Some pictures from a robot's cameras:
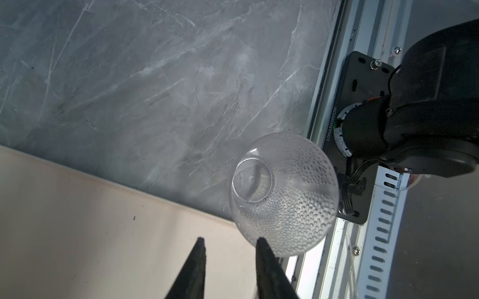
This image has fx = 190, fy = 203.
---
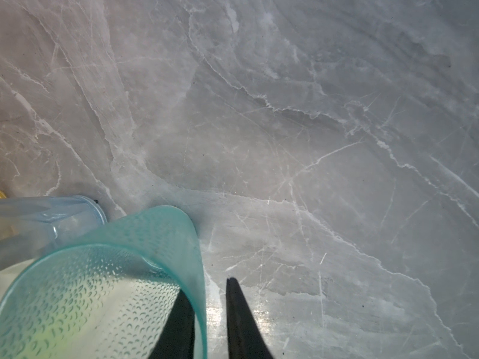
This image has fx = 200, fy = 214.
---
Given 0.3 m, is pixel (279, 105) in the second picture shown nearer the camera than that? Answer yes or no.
yes
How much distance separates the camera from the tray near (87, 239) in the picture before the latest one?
0.190 m from the camera.
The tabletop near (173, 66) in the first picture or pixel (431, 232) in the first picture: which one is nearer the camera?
The tabletop near (173, 66) in the first picture.
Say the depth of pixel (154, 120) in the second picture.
0.174 m or so.
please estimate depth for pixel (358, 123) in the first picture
Approximately 0.196 m.
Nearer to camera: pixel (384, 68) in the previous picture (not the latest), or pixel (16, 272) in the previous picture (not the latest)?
Going with pixel (16, 272) in the previous picture (not the latest).
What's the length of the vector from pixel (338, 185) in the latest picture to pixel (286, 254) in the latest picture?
Somewhere around 0.075 m.
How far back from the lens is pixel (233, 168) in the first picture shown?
Close to 0.213 m.
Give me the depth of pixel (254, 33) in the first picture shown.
It's roughly 0.236 m from the lens.
